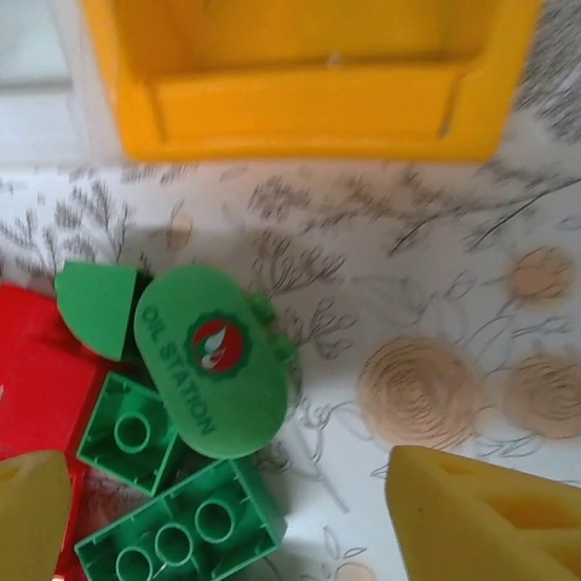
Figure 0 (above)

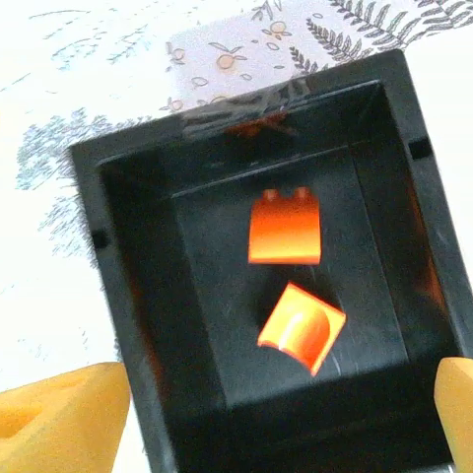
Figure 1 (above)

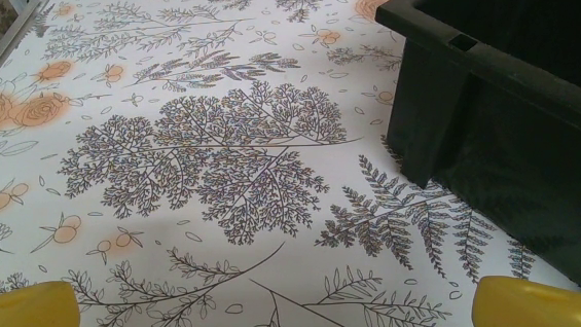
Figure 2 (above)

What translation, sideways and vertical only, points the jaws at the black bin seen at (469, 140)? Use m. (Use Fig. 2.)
Right by 0.078m, then up by 0.007m
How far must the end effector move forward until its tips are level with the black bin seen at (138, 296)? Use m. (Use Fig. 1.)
0.044m
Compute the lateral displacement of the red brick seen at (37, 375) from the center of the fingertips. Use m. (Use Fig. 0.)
Left by 0.064m
